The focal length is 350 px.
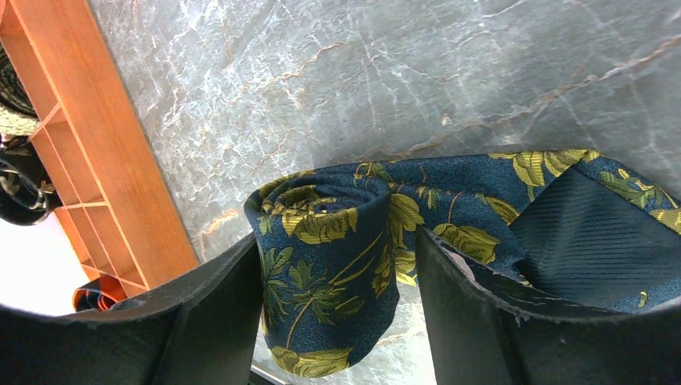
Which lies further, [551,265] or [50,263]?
[50,263]

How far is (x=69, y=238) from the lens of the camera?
1.518ft

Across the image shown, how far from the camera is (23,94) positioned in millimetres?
324

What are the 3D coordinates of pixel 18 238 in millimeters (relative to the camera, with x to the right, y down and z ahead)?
(-416, 58, 438)

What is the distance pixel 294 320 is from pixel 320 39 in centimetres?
11.9

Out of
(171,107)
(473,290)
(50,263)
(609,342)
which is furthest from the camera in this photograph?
(50,263)

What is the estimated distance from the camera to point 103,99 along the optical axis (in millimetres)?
288

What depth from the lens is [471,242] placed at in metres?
0.129

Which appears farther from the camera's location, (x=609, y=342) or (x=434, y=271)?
(x=434, y=271)

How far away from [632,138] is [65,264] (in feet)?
2.011

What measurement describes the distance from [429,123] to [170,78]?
0.655 feet

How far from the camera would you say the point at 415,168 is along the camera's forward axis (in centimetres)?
14.1

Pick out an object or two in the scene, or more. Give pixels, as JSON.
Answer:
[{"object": "navy tie", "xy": [321, 273]}]

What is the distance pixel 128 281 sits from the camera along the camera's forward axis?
34.6cm

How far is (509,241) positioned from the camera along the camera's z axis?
4.78 inches

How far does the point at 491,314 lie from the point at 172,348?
0.209 ft

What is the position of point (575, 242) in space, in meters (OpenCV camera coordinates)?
(0.078, 0.017, 0.116)

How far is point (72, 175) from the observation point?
33.8cm
